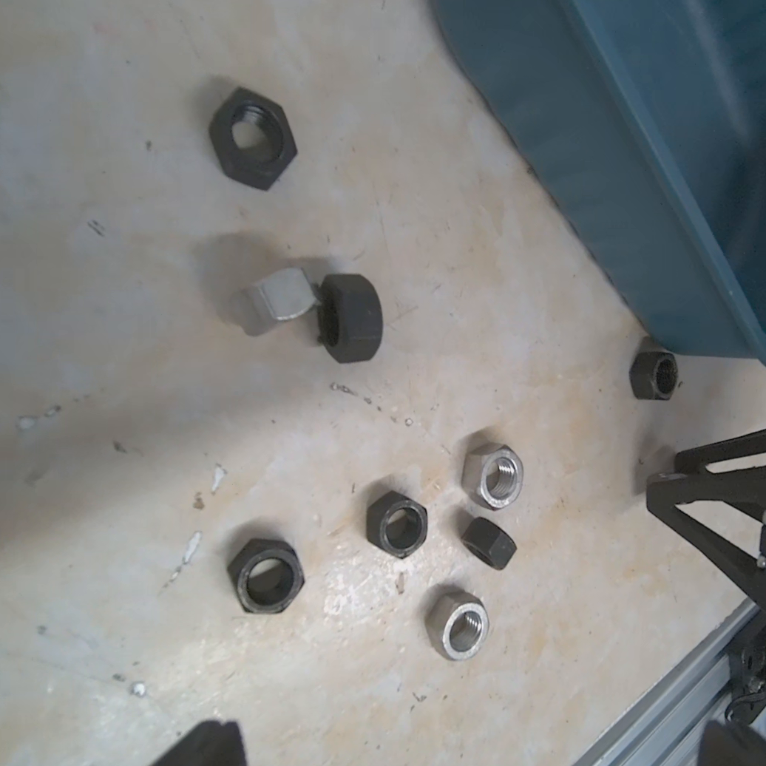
1. How far off are the gripper fingertips from the dark teal plastic storage box at x=727, y=137? (Unit: centimeters)
The fingertips are 32.0 centimeters from the dark teal plastic storage box at x=727, y=137.
